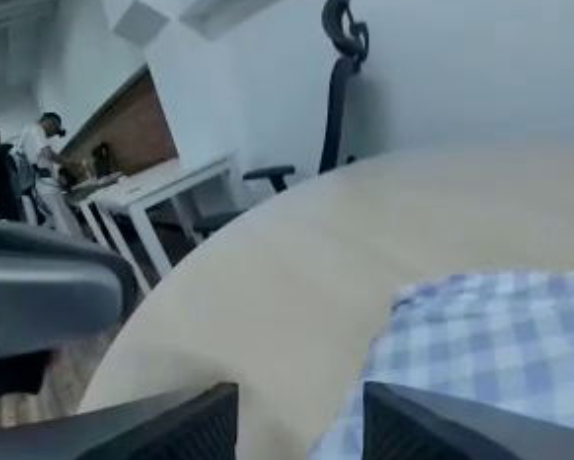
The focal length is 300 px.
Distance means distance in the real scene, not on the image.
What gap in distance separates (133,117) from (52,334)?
2.89m

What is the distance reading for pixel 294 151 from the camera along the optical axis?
56.33 inches

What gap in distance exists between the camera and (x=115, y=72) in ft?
6.73

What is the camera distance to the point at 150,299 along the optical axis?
0.36 meters

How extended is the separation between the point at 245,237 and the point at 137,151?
2.73m

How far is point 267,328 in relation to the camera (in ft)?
0.84

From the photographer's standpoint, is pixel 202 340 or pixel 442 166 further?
pixel 442 166

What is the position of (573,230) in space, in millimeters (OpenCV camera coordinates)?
(298, -1, 239)

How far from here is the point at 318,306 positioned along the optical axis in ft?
0.86

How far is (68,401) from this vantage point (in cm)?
115.3

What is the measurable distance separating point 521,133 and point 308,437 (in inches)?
41.26

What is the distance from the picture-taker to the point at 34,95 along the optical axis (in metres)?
4.39

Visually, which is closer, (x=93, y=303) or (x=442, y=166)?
(x=93, y=303)

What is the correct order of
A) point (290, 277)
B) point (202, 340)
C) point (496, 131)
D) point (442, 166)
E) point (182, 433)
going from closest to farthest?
point (182, 433), point (202, 340), point (290, 277), point (442, 166), point (496, 131)

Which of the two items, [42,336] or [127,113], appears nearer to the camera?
[42,336]

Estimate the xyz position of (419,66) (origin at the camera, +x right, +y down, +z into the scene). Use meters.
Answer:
(0.445, -0.560, 0.895)

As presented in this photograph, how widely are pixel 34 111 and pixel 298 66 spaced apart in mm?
5990

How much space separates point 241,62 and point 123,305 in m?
1.54

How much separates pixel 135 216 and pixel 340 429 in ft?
3.77

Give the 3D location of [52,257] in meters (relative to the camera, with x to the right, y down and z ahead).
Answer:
(-0.083, 0.009, 0.091)

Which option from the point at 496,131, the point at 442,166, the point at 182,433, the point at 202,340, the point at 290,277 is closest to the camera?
the point at 182,433

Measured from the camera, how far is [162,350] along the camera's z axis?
0.882ft

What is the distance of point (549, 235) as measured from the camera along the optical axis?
0.24 metres
